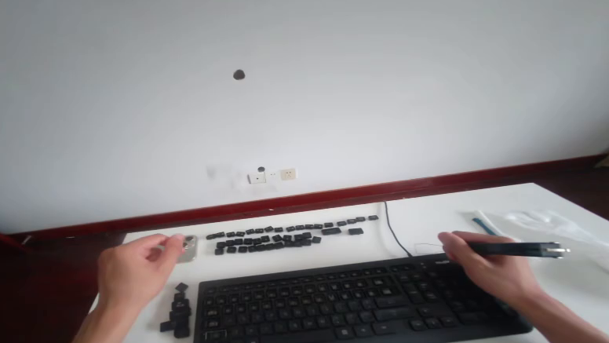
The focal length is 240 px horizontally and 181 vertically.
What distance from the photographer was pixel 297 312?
0.286 meters

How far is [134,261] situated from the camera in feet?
0.732

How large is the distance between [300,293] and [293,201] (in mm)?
1105

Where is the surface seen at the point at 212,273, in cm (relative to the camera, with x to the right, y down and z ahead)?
(-15.3, 22.1, 35.3)

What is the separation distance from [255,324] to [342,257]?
0.192 meters

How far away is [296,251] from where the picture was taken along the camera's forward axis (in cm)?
40.4

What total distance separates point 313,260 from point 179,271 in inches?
9.27

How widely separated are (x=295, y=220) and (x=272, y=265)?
5.45 inches

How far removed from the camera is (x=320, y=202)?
1.467 m

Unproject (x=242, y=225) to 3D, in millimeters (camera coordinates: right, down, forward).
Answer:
(-127, 145, 477)

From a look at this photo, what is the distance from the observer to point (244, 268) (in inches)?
14.26

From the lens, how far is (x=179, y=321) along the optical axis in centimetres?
27.4

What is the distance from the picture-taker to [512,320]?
292 millimetres

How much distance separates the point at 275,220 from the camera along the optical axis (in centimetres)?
48.6

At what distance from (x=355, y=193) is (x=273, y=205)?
0.483m

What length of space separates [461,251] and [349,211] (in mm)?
229

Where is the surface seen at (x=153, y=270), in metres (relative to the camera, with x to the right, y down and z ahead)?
(-0.168, 0.143, 0.227)

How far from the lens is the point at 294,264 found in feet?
1.219
